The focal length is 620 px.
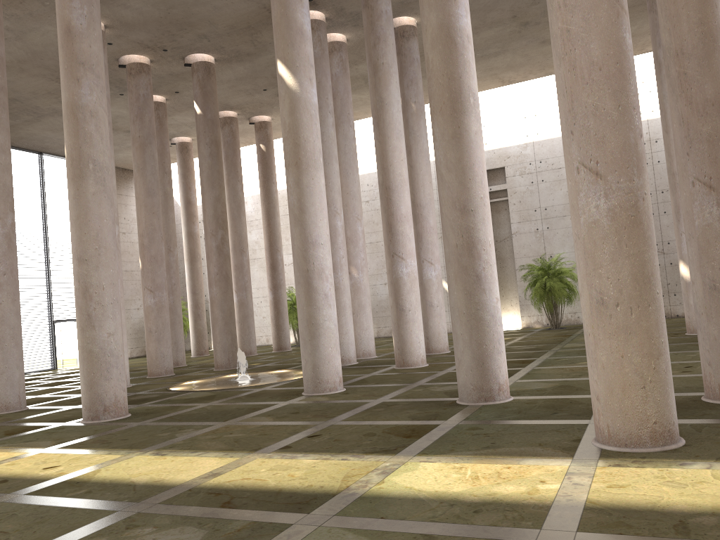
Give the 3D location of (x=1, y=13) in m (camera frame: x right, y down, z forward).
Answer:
(-8.58, -6.12, 14.90)

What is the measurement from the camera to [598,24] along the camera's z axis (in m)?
6.31

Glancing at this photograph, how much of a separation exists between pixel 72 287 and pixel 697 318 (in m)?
29.3

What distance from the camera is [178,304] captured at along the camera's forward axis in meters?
23.9

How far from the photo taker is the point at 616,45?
630 centimetres

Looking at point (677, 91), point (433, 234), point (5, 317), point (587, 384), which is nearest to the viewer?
point (677, 91)

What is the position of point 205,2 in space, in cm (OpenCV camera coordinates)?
(-431, -748, 1743)

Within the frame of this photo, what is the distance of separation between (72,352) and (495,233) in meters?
28.0

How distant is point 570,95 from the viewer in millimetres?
6476

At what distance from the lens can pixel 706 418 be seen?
23.6ft

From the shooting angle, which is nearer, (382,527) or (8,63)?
(382,527)

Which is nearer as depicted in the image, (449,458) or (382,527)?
(382,527)

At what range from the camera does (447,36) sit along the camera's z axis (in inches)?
386

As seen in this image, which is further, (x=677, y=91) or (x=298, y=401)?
(x=298, y=401)

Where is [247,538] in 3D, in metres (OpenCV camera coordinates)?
(-0.84, 2.01, 4.67)

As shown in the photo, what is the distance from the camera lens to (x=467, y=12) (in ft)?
32.8

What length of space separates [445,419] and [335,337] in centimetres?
432

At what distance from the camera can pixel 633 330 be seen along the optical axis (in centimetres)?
613

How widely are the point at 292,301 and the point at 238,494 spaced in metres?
24.7

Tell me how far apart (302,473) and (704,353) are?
550 cm

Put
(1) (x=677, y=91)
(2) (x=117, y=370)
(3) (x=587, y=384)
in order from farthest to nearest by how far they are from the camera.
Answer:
(2) (x=117, y=370) → (3) (x=587, y=384) → (1) (x=677, y=91)

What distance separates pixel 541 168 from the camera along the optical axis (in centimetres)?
2763

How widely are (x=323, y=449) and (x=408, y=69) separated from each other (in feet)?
48.6
